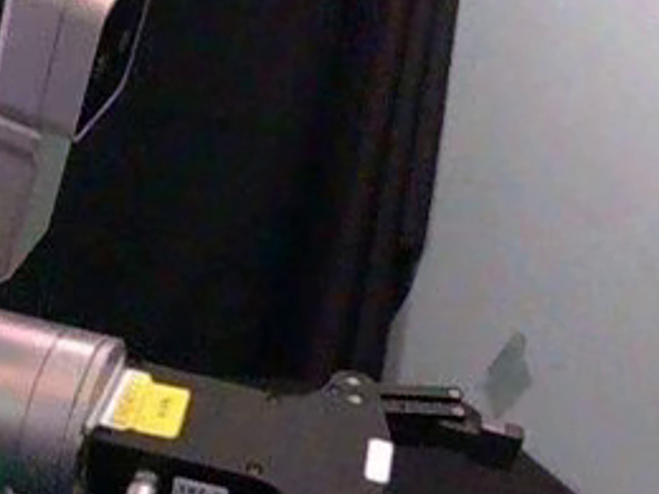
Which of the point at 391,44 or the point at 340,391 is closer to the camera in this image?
the point at 340,391

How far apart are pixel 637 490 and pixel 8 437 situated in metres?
0.447

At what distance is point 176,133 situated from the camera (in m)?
0.949

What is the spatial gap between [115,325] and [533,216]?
41.1 cm

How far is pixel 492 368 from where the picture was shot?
83.5 cm

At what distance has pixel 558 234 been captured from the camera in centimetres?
76.2

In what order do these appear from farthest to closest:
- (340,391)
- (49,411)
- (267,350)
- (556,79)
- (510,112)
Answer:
1. (267,350)
2. (510,112)
3. (556,79)
4. (340,391)
5. (49,411)

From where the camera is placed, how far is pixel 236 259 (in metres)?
0.990

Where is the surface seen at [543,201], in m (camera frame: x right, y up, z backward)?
(0.171, 0.036, -0.787)

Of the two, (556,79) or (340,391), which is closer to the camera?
(340,391)

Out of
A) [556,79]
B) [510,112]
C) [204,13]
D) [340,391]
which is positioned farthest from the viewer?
[204,13]

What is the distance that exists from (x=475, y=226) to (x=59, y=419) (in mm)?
611

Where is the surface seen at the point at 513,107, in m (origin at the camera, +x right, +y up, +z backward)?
(0.157, 0.118, -0.847)

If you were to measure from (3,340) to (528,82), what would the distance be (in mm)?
588

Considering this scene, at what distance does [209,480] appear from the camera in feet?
1.070

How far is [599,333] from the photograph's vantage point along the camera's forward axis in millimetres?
697

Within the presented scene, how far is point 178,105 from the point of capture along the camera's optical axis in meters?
0.945

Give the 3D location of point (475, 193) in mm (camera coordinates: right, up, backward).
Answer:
(132, 47, -897)

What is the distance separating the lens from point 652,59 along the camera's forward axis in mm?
675

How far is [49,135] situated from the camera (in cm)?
27.5

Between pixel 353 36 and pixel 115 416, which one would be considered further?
pixel 353 36

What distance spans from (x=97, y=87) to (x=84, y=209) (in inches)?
26.94

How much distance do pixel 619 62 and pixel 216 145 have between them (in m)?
0.402
